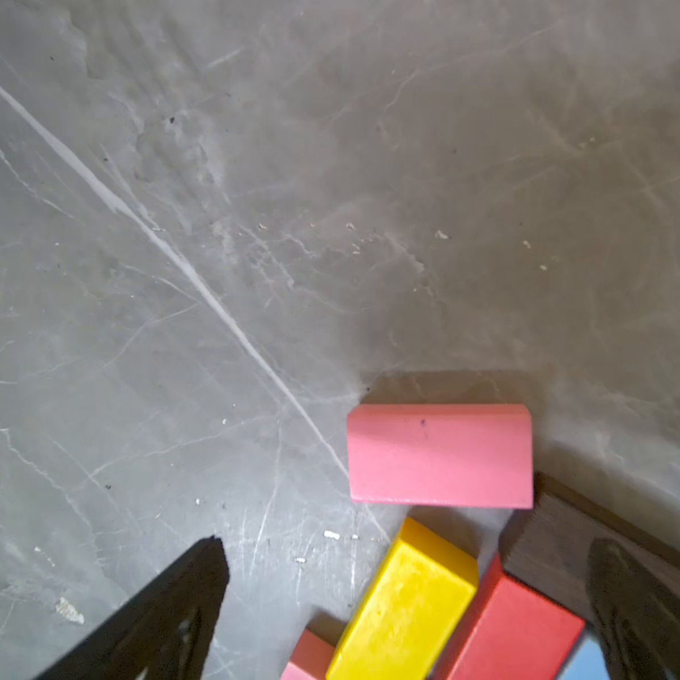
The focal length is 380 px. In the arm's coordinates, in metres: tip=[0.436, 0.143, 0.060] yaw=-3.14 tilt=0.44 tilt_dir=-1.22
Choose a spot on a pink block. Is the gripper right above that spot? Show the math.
Pink block: pixel (441, 457)
Going straight down, the gripper lands at: (416, 495)
Offset right in the picture ≈ 0.009 m
Offset up in the picture ≈ 0.013 m
Picture right, in the arm's axes = (cos(yaw), sin(yaw)) = (cos(-3.14), sin(-3.14)) = (-1.000, -0.002)
Picture up, in the arm's axes = (-sin(yaw), cos(yaw)) = (0.002, -1.000)
Move = offset right × picture right + offset up × picture up = 0.009 × (-1.000, -0.002) + 0.013 × (0.002, -1.000) = (-0.009, -0.013) m
Target = tip + move = (0.436, 0.143) + (-0.009, -0.013) = (0.427, 0.130) m
Distance to move = √((-0.009)² + (-0.013)²) = 0.016 m
Lined up (within 0.02 m)? 0.016 < 0.02, so yes
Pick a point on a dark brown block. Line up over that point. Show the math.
Dark brown block: pixel (548, 548)
Going straight down, the gripper lands at: (416, 495)
Offset right in the picture ≈ 0.044 m
Offset up in the picture ≈ -0.014 m
Picture right, in the arm's axes = (cos(yaw), sin(yaw)) = (cos(-3.14), sin(-3.14)) = (-1.000, -0.002)
Picture up, in the arm's axes = (-sin(yaw), cos(yaw)) = (0.002, -1.000)
Move = offset right × picture right + offset up × picture up = 0.044 × (-1.000, -0.002) + (-0.014) × (0.002, -1.000) = (-0.044, 0.014) m
Target = tip + move = (0.436, 0.143) + (-0.044, 0.014) = (0.392, 0.157) m
Distance to move = √((-0.044)² + 0.014²) = 0.046 m
Lined up before the move (within 0.02 m)? 0.046 ≥ 0.02, so no
